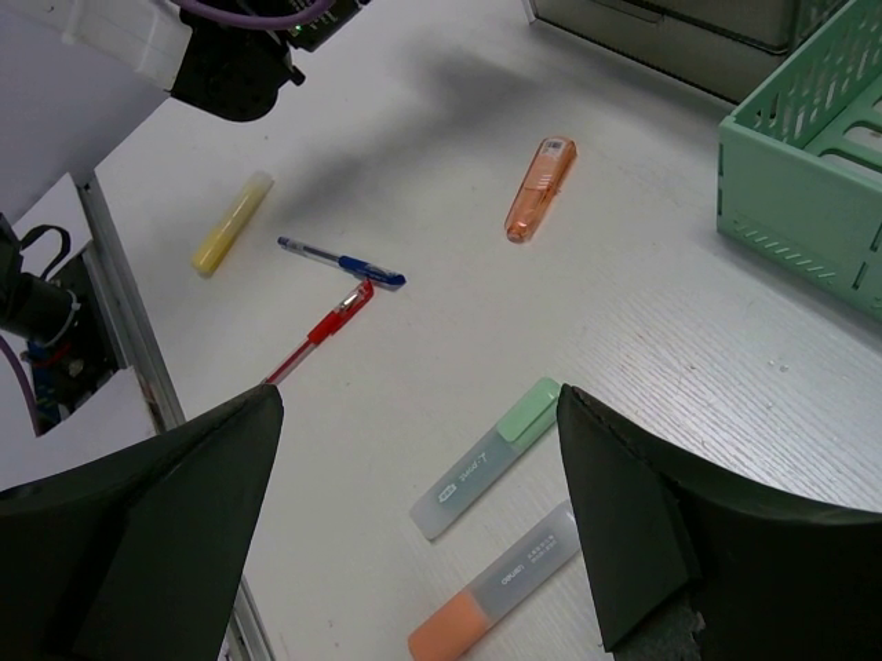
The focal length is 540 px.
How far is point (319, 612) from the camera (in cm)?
33.1
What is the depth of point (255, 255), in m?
0.504
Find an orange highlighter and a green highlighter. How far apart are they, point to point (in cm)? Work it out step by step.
Orange highlighter: pixel (556, 154), depth: about 38.9 cm
Green highlighter: pixel (531, 416), depth: about 31.2 cm
Difference in the image plane: about 18.1 cm
Depth difference = 38.9 - 31.2 = 7.7 cm
Straight-line distance = sqrt(difference in the image plane^2 + depth difference^2) = sqrt(18.1^2 + 7.7^2) = 19.7 cm
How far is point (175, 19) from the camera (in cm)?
33.4
